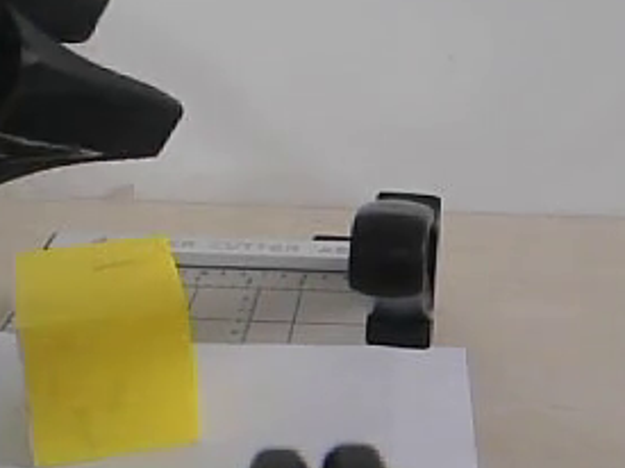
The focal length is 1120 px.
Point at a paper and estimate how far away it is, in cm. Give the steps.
Pixel: (105, 337)
Edge pixels: (93, 243), (119, 453)
Apparent size = √((119 - 93)² + (453 - 243)²) = 212 px
True size ≈ 8.3 cm
Depth = focal length × true size / apparent size = 1120 × 8.3 / 212 = 43.8 cm
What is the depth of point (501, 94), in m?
0.658
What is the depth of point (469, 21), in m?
0.640
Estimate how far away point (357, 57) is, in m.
0.659
